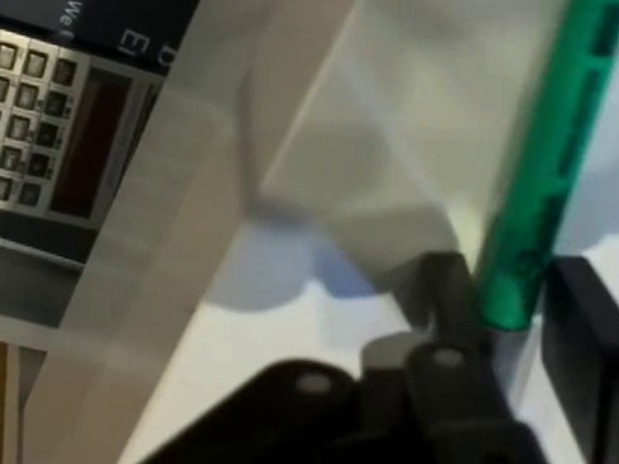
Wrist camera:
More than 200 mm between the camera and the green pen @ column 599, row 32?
no

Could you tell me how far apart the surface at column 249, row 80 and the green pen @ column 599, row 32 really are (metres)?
Best guess: 0.066 m.

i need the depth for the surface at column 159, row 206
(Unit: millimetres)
It's 247 mm away.

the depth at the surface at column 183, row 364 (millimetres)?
Roughly 165 mm from the viewpoint.

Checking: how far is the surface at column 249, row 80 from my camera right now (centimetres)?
The camera is 17.9 cm from the surface at column 249, row 80.

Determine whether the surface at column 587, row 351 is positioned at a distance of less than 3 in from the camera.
no

